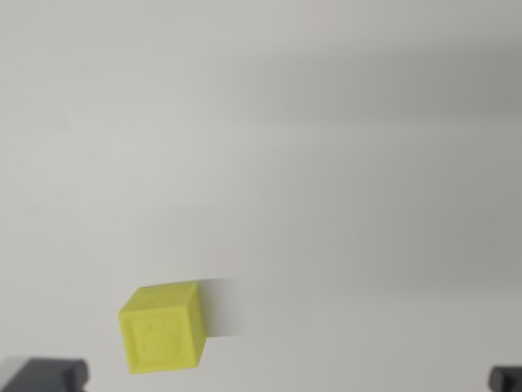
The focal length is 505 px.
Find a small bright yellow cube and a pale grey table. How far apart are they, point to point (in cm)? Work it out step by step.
Small bright yellow cube: at (164, 326), depth ≈ 40.4 cm
Pale grey table: at (365, 150), depth ≈ 41.5 cm
Gap across the image ≈ 21.5 cm
Depth gap = 41.5 − 40.4 = 1.1 cm
Straight-line distance = √(gap across the image² + depth gap²) = √(21.5² + 1.1²) = 21.5 cm
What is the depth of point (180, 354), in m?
0.41
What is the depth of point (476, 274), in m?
0.44
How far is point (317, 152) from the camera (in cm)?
41.5
